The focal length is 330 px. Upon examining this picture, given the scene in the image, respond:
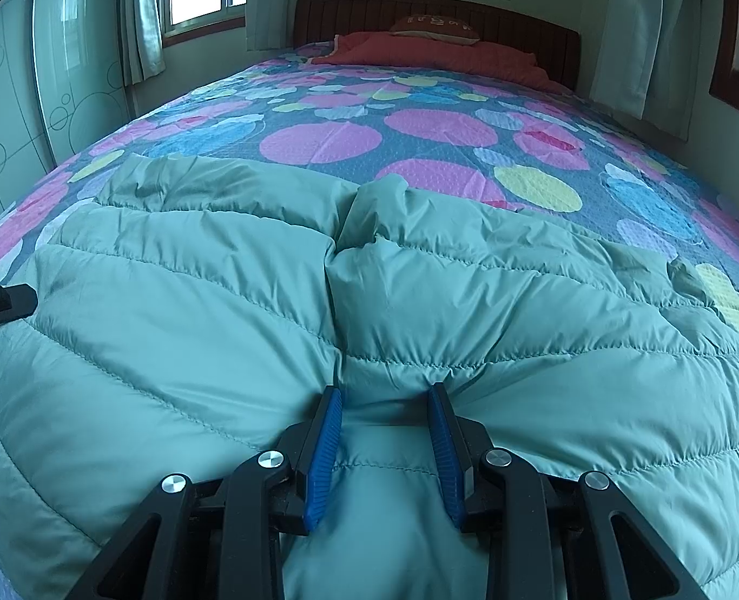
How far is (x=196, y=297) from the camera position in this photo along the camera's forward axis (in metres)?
0.12

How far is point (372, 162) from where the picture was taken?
0.29 m

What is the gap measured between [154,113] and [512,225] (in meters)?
0.81

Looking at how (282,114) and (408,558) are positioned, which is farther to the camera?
(282,114)

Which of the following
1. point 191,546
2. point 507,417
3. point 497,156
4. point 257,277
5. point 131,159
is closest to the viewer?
point 191,546

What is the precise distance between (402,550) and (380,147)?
339mm

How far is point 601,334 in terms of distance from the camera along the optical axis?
113 millimetres

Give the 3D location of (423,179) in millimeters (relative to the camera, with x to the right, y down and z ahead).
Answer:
(46, -106, 276)

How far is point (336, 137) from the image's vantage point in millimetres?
342

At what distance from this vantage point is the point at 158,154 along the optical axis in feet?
1.06

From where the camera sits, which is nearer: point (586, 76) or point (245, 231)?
point (245, 231)

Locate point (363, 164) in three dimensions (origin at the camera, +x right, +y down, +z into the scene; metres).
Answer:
(-0.006, -0.127, 0.293)

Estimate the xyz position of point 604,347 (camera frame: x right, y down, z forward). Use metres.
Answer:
(0.096, 0.018, 0.110)

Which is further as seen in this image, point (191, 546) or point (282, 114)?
point (282, 114)

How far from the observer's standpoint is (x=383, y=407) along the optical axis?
0.375 feet

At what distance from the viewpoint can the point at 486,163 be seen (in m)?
0.32

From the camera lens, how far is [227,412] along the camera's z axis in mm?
97

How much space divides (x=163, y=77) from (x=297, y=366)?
8.135ft

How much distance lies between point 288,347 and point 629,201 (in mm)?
406

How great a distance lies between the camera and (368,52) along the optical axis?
3.407 ft

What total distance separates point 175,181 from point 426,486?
20.7 centimetres

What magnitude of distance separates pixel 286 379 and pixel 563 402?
0.319 ft

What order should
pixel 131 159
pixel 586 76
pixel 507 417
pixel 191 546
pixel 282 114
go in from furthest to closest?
pixel 586 76 → pixel 282 114 → pixel 131 159 → pixel 507 417 → pixel 191 546
